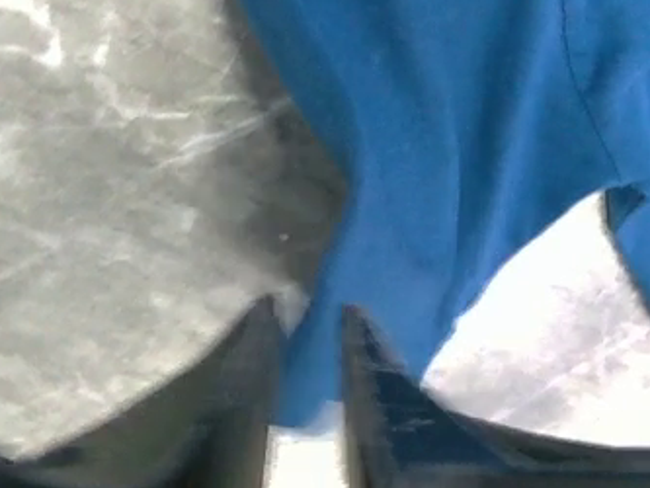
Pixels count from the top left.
Would you say the surface at (584, 264) or the surface at (237, 61) is farther from the camera? Answer in a sentence.
When the surface at (584, 264) and the surface at (237, 61) are compared by camera distance, the farther is the surface at (584, 264).
Would you say the surface at (321, 186) or the surface at (395, 10) is farther from the camera? Answer in a sentence.
When the surface at (321, 186) and the surface at (395, 10) are compared by camera distance, the farther is the surface at (321, 186).
What's the depth of the surface at (397, 137) in this frame, in metres? A rough figure will do. Answer in a sentence.
The surface at (397, 137) lies at roughly 0.23 m from the camera.
depth from camera for the surface at (295, 399)
Use metres. A rough figure will do. Answer in a sentence.
From the viewpoint of this photo, the surface at (295, 399) is 0.23 m away.
Could you check if the surface at (239, 176) is closer to the camera than 0.4 m?
yep
